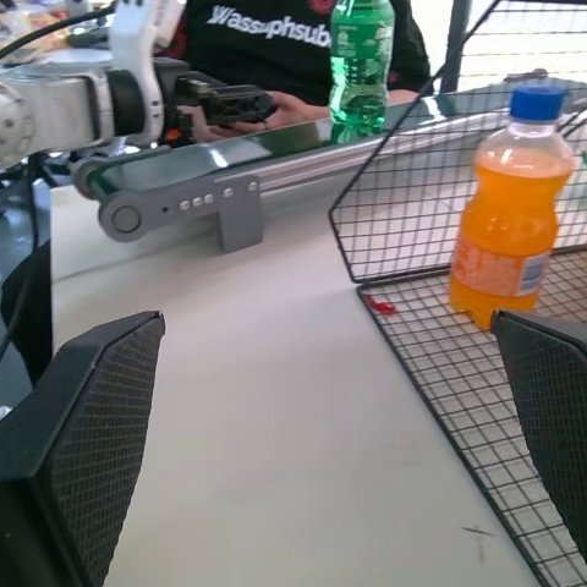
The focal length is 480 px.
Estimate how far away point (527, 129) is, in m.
0.28
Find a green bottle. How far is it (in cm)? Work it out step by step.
Location: (363, 23)
Edge pixels: (332, 66), (389, 67)
Apparent size = √((389 − 332)² + (67 − 66)²) = 57 px
True size ≈ 6.1 cm
Distance from the camera = focal length × true size / apparent size = 480 × 6.1 / 57 = 51.4 cm
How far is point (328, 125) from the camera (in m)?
0.53
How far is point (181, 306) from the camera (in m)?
0.38
